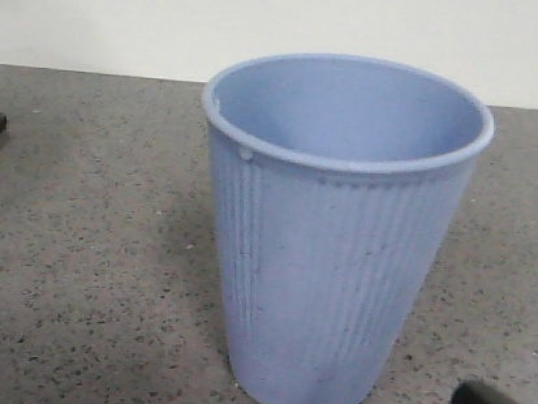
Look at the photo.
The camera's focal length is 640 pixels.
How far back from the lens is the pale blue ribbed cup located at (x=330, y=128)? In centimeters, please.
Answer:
20.0 centimeters
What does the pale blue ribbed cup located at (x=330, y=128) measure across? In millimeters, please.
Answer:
66 millimeters
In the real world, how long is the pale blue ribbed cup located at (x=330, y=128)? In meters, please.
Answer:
0.111 meters
